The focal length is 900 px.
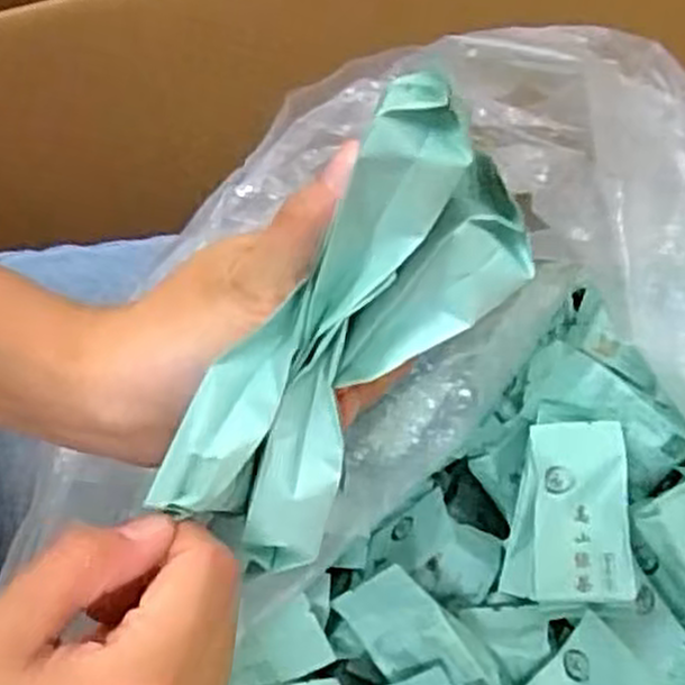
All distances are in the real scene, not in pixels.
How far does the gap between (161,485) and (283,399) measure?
0.045 meters

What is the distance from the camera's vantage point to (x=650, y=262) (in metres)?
0.457

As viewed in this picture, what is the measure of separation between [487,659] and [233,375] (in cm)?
35.4

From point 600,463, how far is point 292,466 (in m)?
0.324

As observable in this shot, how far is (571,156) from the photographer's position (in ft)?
1.498

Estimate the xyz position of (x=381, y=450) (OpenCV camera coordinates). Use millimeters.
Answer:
(23, 64, 536)

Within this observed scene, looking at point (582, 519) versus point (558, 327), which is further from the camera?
point (558, 327)

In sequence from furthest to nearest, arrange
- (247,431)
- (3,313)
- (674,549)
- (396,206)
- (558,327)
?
(558,327)
(674,549)
(3,313)
(247,431)
(396,206)

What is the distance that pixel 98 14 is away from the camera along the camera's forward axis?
1.910ft

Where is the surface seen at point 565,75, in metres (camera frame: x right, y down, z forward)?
(0.122, -0.146, 0.492)

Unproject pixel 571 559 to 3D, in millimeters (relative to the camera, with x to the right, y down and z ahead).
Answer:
(133, 126, 525)

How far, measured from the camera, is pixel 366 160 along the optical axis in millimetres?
219

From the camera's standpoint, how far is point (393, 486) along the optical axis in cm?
53.4

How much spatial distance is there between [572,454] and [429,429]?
0.088 m

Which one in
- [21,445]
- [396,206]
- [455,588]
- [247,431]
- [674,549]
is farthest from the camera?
[455,588]

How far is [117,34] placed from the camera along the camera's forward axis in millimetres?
590

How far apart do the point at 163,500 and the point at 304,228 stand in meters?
0.090

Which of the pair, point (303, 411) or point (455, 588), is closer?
point (303, 411)

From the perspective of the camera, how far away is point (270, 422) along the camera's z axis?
9.92 inches

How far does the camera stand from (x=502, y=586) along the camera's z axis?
1.814 ft

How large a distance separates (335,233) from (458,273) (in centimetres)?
3.4

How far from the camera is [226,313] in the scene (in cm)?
27.3

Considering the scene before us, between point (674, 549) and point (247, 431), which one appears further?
point (674, 549)
